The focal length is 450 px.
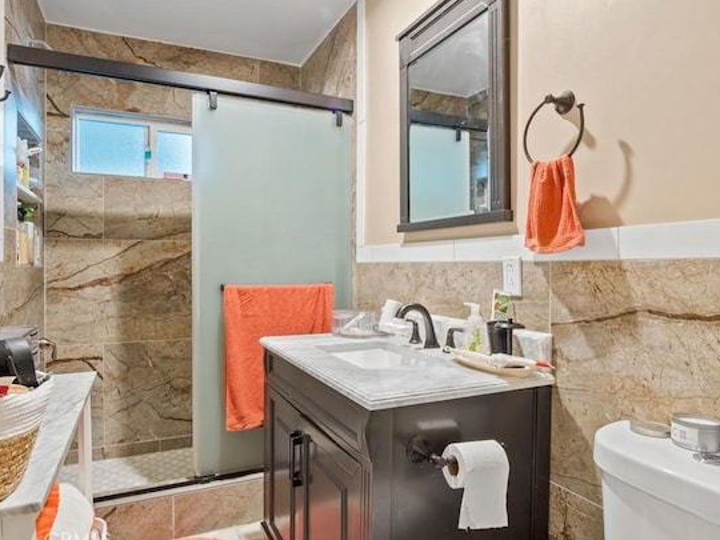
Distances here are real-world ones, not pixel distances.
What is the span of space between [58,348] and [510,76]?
2637 millimetres

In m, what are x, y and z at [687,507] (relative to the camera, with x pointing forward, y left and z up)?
(0.72, -0.51, -0.37)

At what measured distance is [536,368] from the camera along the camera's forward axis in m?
1.17

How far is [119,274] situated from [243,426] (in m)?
1.26

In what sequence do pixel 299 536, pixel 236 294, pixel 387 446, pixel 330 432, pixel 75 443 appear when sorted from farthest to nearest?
pixel 75 443, pixel 236 294, pixel 299 536, pixel 330 432, pixel 387 446

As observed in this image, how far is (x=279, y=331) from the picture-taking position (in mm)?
2072

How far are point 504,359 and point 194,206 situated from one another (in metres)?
1.47

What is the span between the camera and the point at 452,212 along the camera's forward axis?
1606 millimetres

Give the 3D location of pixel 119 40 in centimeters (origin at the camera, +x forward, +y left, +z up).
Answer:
(258, 141, 135)

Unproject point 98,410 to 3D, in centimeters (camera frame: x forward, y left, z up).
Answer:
(255, 152, -81)

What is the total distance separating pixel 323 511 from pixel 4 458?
0.86 m

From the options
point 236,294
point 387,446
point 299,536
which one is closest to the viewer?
point 387,446

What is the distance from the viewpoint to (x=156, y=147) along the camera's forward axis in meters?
2.74

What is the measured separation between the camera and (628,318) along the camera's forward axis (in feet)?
3.39

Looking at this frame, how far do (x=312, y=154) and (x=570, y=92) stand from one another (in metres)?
1.32

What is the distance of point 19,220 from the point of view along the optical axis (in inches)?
79.2

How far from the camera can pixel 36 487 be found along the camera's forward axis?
0.67m

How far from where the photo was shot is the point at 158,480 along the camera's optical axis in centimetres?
219

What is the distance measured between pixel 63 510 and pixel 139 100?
2279mm

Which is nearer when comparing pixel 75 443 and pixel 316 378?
pixel 316 378

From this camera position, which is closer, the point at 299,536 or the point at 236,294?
the point at 299,536

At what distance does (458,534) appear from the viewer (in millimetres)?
1079

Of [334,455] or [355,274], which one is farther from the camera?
[355,274]
